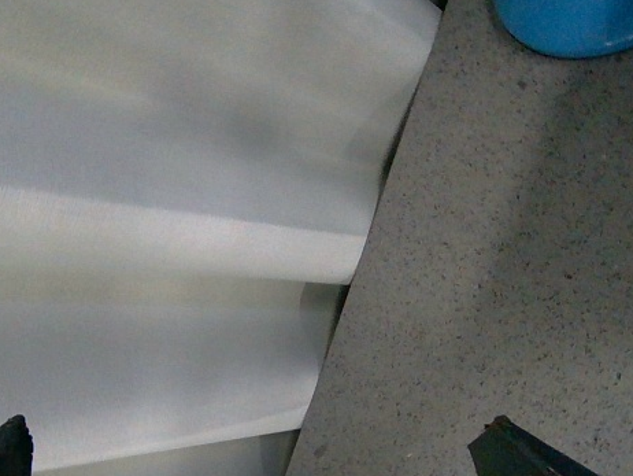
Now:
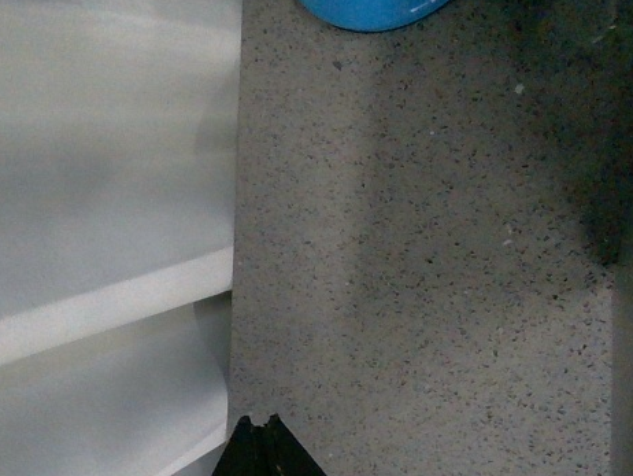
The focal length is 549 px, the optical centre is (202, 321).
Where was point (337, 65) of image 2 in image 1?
[522, 84]
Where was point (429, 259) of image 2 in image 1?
[569, 275]
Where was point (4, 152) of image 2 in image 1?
[205, 88]
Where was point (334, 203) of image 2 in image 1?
[483, 210]
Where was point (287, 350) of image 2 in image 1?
[393, 344]
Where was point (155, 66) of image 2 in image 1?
[351, 52]
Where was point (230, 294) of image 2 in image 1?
[350, 283]
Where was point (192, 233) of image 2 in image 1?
[336, 212]
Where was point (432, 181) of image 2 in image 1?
[591, 201]
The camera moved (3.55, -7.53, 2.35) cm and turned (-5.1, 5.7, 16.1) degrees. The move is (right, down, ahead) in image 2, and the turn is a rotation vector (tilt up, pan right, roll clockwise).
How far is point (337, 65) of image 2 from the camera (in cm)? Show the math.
Match in image 1: (522, 84)
Lens distortion: small
Without the rotation = (522, 84) rotated by (5.1, -5.7, -16.1) degrees = (383, -37)
Parallax in y = -37 - 65 = -102 px
Pixels from centre = -37 - 321 = -358 px
Depth = (focal length · move down - pixels from centre · move ahead) / parallax = (549 · (-7.53) - (-358) · 2.35) / (-102) = (-4133.97 - (-841.3)) / (-102) = -3292.67 / (-102) = 32.3 cm
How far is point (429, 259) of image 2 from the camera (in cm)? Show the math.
Match in image 1: (569, 275)
Lens distortion: small
Without the rotation = (569, 275) rotated by (5.1, -5.7, -16.1) degrees = (469, 141)
Parallax in y = 141 - 259 = -118 px
Pixels from centre = 141 - 321 = -180 px
Depth = (focal length · move down - pixels from centre · move ahead) / parallax = (549 · (-7.53) - (-180) · 2.35) / (-118) = (-4133.97 - (-423)) / (-118) = -3710.97 / (-118) = 31.4 cm
